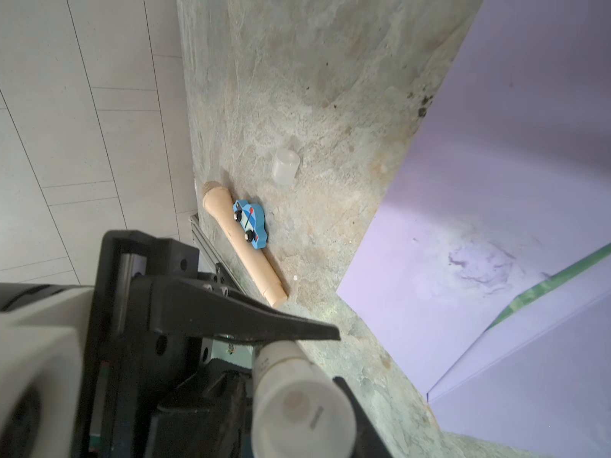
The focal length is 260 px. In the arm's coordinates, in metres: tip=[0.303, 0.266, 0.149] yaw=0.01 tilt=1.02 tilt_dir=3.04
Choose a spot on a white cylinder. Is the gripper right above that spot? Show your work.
White cylinder: pixel (303, 423)
Where the gripper would land: (456, 289)
Offset right in the image ≈ 0.020 m (as if seen from straight overhead; perspective puts the point's pixel left of the landing spot)
Offset up in the image ≈ 0.013 m (as if seen from straight overhead; perspective puts the point's pixel below the landing spot)
Image right, in the arm's axes = (cos(yaw), sin(yaw)) = (cos(0.01), sin(0.01)) = (1.000, 0.010)
Image up, in the arm's axes = (-sin(yaw), cos(yaw)) = (-0.010, 1.000)
Move = offset right × image right + offset up × image up = 0.020 × (1.000, 0.010) + 0.013 × (-0.010, 1.000) = (0.020, 0.013) m
Target = tip + move = (0.303, 0.266) + (0.020, 0.013) = (0.323, 0.279) m
Length of the move = √(0.020² + 0.013²) = 0.024 m
Lined up (within 0.02 m)? 0.024 ≥ 0.02, so no
